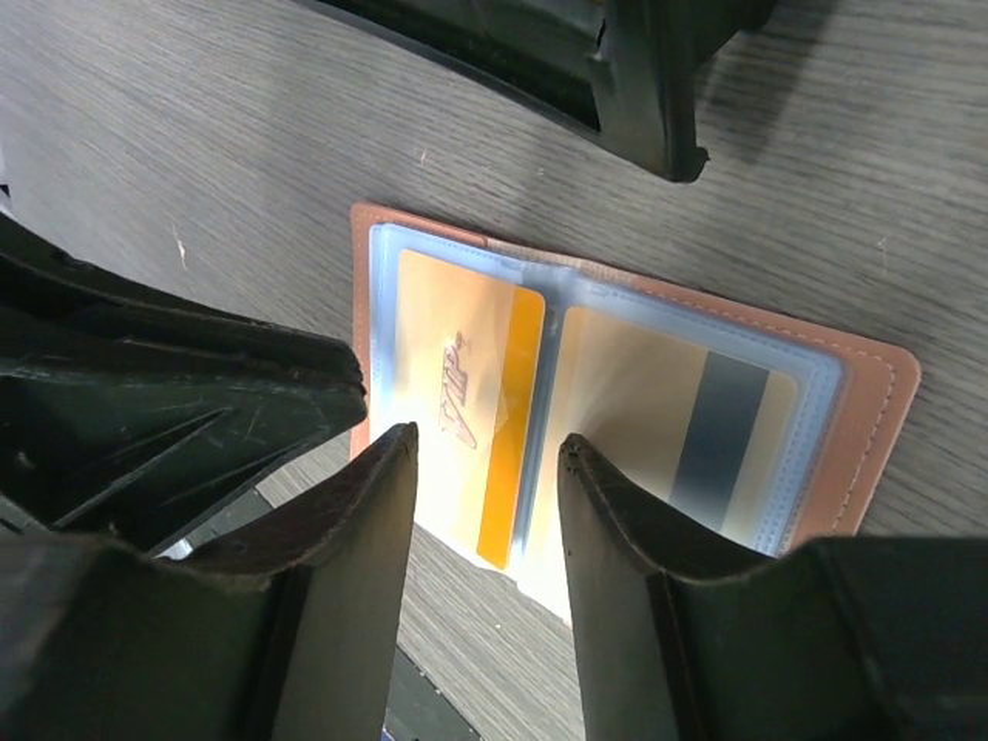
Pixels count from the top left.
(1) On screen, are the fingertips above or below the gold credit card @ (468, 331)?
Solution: below
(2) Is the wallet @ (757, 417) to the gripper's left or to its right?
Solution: right
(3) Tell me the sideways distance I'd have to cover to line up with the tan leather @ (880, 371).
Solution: right 7.4 centimetres
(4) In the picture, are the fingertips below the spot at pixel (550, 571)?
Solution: no
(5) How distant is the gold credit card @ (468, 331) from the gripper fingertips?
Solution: 3.4 centimetres
